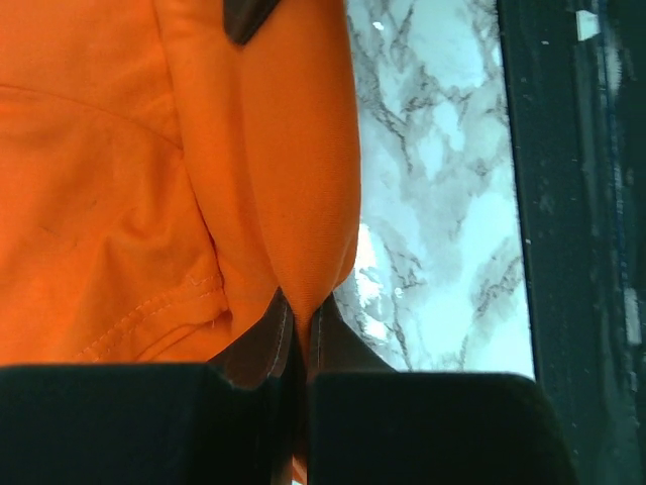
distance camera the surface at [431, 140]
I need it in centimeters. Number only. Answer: 21.0
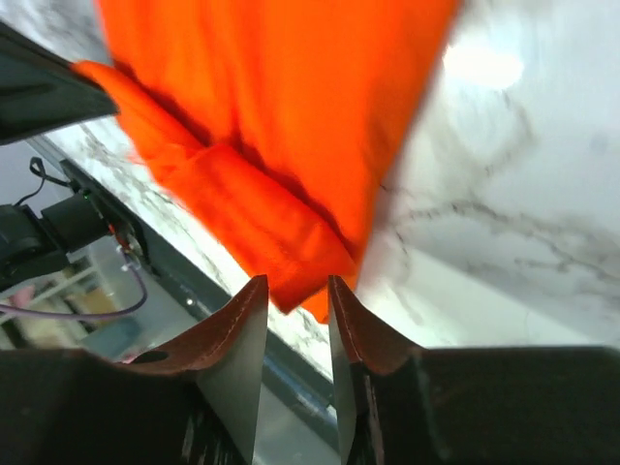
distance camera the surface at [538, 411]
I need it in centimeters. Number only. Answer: 3.1
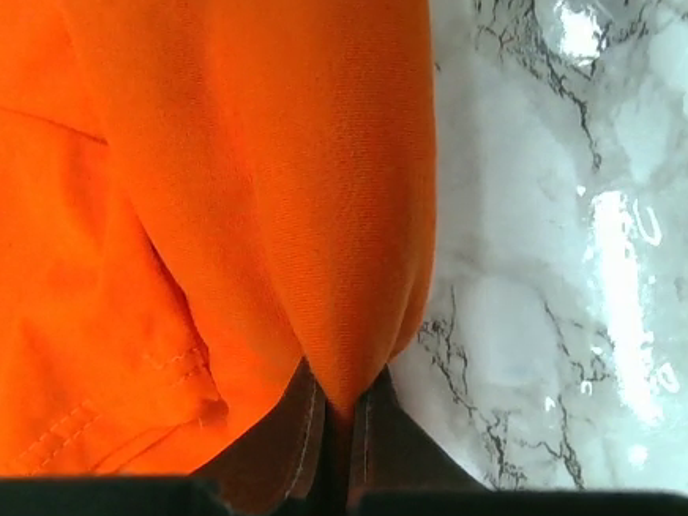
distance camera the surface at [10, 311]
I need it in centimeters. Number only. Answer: 18.8
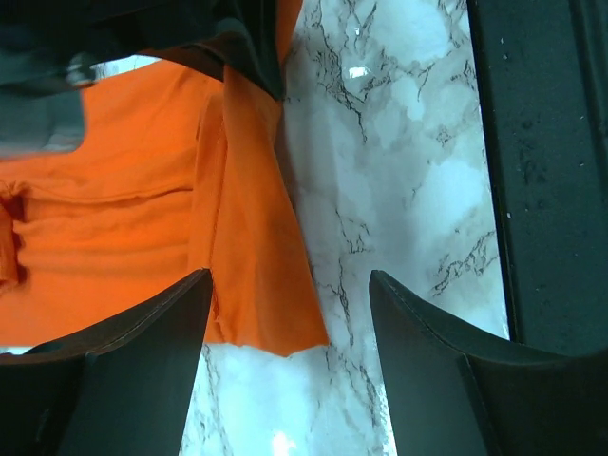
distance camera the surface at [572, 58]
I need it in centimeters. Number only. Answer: 17.4
